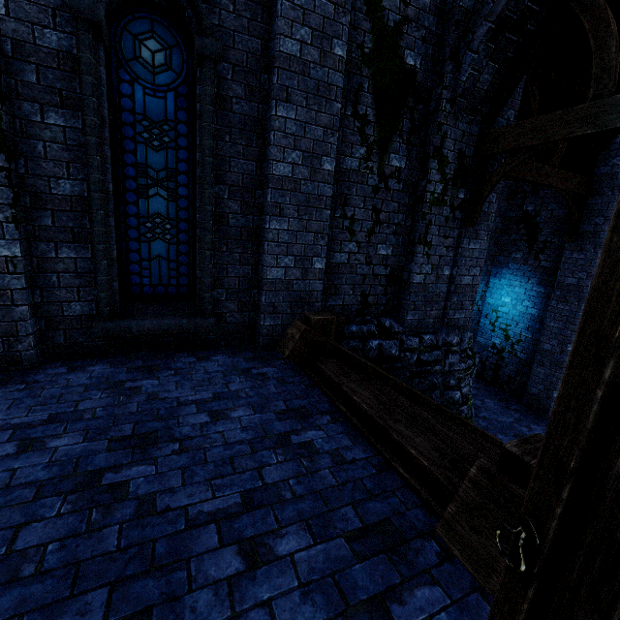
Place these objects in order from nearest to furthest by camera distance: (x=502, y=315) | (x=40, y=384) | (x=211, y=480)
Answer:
(x=211, y=480), (x=40, y=384), (x=502, y=315)

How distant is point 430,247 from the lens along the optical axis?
5910mm

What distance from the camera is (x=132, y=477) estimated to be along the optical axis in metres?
2.34

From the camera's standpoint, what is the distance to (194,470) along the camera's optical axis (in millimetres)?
2461

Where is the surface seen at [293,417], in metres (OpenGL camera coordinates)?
(-0.18, -1.14, -3.29)

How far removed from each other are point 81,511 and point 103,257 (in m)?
2.85

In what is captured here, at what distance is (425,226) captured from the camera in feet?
18.8

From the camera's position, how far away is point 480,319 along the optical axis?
1187cm

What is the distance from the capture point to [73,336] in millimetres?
4129

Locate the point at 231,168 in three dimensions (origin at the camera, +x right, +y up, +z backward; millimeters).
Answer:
(-1119, 2012, -4395)

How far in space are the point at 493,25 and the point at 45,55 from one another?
5.92 m

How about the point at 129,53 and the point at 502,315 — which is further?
the point at 502,315

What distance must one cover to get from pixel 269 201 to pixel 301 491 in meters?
3.66

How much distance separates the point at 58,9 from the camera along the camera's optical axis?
3311 mm

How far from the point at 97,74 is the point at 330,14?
305cm

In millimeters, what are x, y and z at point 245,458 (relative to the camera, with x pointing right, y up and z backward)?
(-548, -1264, -2635)

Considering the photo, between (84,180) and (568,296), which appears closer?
(84,180)

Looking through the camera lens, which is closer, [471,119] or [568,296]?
[471,119]

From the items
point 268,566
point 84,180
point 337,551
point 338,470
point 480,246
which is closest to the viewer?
point 268,566

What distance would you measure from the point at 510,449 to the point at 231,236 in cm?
414

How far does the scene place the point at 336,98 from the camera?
176 inches

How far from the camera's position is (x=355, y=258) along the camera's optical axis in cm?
562

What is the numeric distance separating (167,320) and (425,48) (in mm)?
5996
